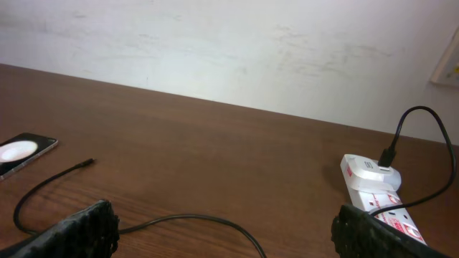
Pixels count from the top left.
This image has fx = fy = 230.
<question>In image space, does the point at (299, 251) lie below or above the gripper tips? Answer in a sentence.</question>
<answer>The point at (299, 251) appears below the gripper tips in the picture.</answer>
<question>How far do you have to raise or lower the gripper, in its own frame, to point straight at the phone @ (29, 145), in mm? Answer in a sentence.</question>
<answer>The TCP, moving up or down in gripper coordinates to center on the phone @ (29, 145), needs to go 112 mm down.</answer>
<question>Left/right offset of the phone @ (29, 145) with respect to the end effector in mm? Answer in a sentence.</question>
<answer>Taken left-right from the claw, the phone @ (29, 145) is located 326 mm to the left.</answer>
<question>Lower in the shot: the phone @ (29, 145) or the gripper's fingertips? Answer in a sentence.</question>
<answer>In the shot, the gripper's fingertips appear lower than the phone @ (29, 145).</answer>
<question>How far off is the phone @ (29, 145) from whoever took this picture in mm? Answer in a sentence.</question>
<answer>From where the picture was taken, the phone @ (29, 145) is about 378 mm away.</answer>
